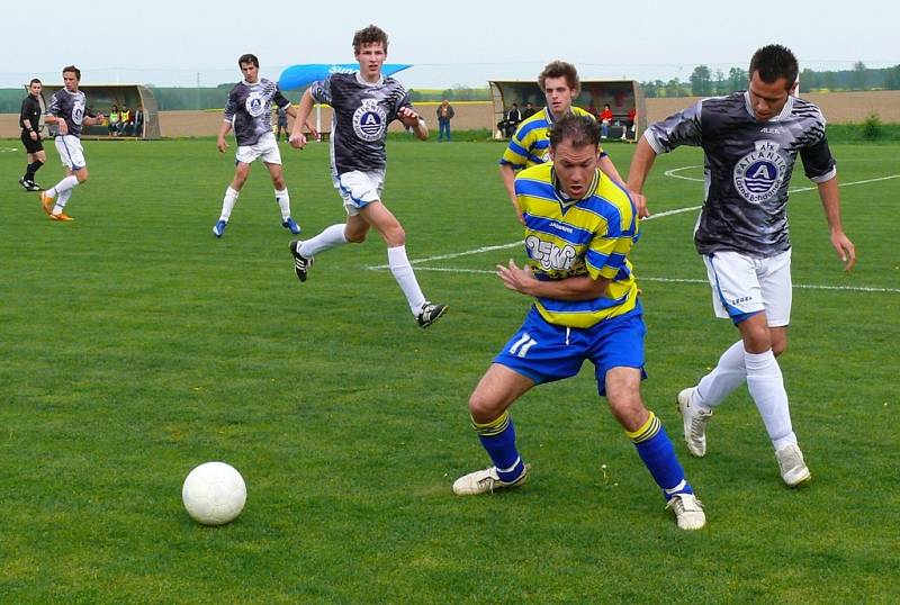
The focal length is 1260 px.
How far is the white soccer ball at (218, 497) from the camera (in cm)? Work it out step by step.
Endpoints: (181, 493), (247, 493)
Real size ≈ 27.5 cm
Apparent size = 247 - 181 = 66 px
Distance = focal length * real size / apparent size = 1260 * 27.5 / 66 = 525.0 cm
